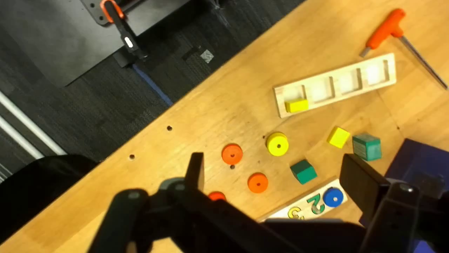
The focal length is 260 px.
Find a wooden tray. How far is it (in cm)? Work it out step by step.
Pixel: (336, 85)
Endpoints: (276, 103), (395, 67)
Size in the image = sqrt((395 - 276)^2 + (103 - 67)^2) = 124 px
Actual size: about 22.0 cm
Distance = focal length * actual size / size in the image = 260 * 22.0 / 124 = 46.1 cm
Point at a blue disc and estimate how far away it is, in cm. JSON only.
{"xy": [333, 197], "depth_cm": 48.2}
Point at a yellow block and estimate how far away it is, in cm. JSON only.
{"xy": [297, 105], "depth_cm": 42.1}
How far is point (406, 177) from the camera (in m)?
0.455
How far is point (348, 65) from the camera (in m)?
0.439
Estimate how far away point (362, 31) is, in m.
0.436
